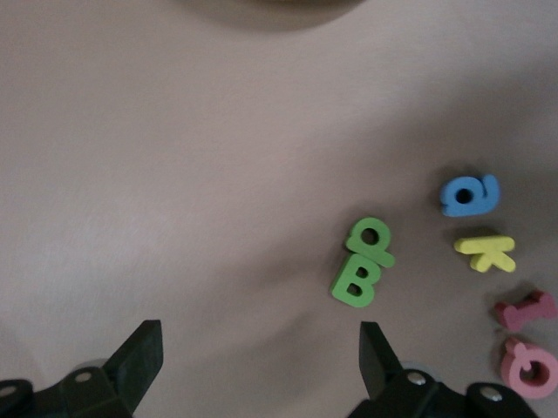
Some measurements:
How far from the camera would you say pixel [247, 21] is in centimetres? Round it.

Its depth is about 21 centimeters.

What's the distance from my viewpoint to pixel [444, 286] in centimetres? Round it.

22 centimeters or so.

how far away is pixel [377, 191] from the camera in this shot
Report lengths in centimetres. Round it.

21 centimeters from the camera.

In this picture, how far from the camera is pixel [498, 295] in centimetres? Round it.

About 22 centimeters.

